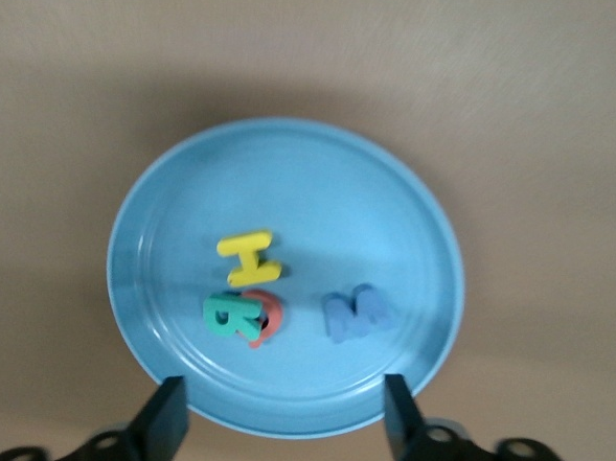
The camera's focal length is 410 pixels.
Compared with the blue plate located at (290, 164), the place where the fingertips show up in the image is lower.
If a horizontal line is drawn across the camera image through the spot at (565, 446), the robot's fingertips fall above it.
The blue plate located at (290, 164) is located 11.0 centimeters from the end effector's fingertips.
